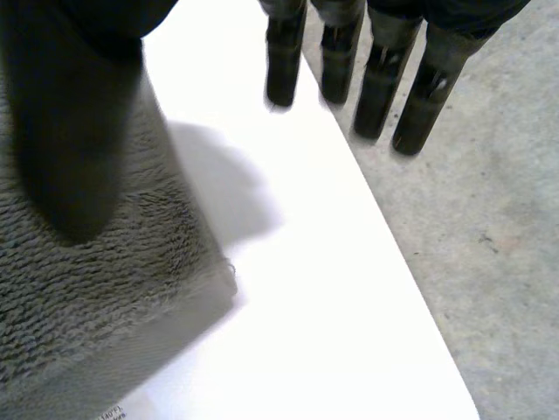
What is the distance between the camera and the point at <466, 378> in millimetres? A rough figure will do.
479
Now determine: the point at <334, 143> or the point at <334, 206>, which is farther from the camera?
point at <334, 143>
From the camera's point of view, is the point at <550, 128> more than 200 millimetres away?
yes
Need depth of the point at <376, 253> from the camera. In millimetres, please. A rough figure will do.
395
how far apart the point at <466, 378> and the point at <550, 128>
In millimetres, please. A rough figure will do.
346
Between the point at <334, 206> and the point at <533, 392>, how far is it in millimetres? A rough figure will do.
375
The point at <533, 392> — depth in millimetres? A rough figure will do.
443
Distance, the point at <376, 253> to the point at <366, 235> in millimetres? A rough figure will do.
24
